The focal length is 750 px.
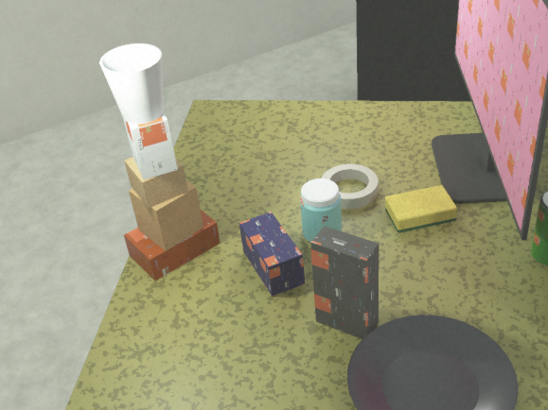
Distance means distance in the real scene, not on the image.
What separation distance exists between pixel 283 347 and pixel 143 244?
0.318 metres

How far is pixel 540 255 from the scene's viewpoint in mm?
1257

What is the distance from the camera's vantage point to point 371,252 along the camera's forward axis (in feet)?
3.531

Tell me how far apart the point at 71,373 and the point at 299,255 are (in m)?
1.322

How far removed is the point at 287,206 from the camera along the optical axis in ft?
4.745

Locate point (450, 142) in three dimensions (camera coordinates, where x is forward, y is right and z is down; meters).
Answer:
(1.549, 0.365, -0.130)

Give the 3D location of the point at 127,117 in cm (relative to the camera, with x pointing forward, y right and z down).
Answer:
(115.7, -22.4, -13.4)

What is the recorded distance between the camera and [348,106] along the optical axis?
1.705 meters

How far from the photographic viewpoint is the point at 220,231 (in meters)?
1.404

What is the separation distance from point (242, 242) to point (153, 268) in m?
0.162

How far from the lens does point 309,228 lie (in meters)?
1.331

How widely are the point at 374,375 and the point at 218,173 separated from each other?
0.599 meters

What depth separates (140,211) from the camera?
4.240 ft

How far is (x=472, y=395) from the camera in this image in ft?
3.530
